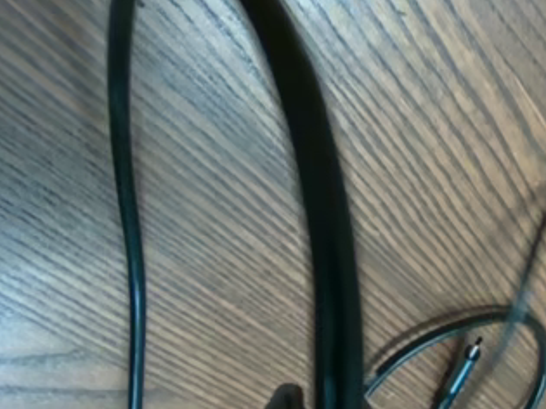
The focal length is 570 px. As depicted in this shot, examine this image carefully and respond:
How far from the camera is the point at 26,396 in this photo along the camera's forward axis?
0.19m

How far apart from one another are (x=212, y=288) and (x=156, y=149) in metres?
0.05

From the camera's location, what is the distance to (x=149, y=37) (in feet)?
0.49

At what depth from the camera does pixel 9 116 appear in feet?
0.49

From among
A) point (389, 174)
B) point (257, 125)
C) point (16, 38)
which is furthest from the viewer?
point (389, 174)

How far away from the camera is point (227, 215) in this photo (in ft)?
0.59

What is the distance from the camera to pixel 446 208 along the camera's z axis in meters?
0.20

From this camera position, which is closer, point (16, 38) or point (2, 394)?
point (16, 38)

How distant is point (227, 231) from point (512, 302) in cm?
13.5

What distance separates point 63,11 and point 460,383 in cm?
21.9

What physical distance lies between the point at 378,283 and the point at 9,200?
125mm

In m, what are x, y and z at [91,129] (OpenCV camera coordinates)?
(-0.048, -0.020, 0.156)

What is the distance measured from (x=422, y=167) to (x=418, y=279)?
0.05 meters

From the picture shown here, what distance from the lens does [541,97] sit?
0.19 m

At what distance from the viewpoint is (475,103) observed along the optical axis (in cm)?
18.5

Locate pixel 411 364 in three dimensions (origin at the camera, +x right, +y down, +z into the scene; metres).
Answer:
(0.060, 0.069, 0.236)

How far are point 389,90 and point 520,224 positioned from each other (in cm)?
8.8

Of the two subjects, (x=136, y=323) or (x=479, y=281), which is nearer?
(x=136, y=323)

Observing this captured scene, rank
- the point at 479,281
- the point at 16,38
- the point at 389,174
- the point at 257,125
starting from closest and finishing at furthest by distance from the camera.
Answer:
the point at 16,38, the point at 257,125, the point at 389,174, the point at 479,281

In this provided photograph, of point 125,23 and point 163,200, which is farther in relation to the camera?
point 163,200

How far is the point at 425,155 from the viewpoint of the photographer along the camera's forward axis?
0.19 metres

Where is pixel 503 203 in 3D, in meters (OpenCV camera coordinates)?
(0.089, 0.000, 0.210)

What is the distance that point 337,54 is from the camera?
16.4cm
